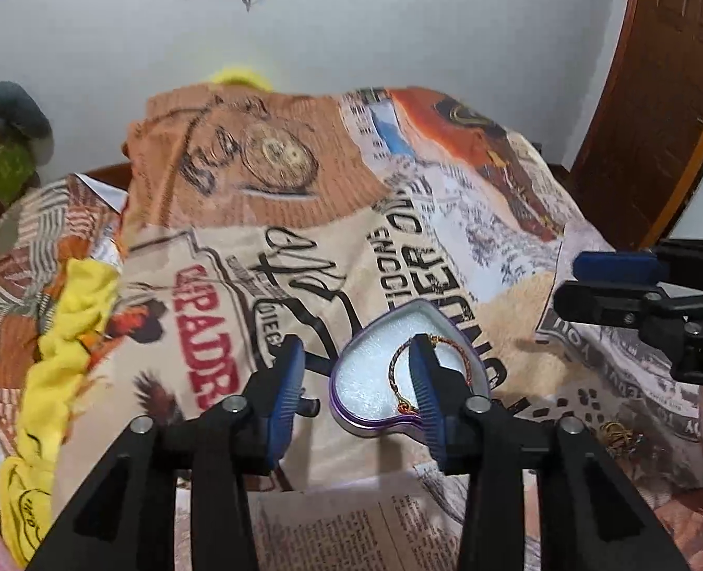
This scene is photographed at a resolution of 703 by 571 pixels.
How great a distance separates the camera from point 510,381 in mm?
203

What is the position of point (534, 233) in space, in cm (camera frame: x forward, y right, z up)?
(36.7, 23.9, 6.5)

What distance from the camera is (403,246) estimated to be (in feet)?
0.978

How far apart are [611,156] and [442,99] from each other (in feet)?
5.313

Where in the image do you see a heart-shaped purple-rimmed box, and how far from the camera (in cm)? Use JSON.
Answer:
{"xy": [383, 371], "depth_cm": 20.3}

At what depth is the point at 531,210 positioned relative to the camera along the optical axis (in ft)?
1.449

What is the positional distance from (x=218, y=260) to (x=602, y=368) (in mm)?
407

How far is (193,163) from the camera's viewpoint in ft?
1.206

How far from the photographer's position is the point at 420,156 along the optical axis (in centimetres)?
54.0

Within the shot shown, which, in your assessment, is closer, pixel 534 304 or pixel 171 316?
pixel 171 316

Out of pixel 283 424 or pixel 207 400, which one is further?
pixel 207 400

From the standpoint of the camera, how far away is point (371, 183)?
0.477 m

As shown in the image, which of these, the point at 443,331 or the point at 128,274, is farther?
the point at 128,274

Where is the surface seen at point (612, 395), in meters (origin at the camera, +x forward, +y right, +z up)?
(0.178, 0.203, -0.091)

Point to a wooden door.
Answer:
(659,84)

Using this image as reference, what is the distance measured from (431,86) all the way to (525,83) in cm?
59.4

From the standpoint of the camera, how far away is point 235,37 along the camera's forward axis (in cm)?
86.7

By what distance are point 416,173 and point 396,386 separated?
31.4 cm

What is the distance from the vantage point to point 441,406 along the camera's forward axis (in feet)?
0.265
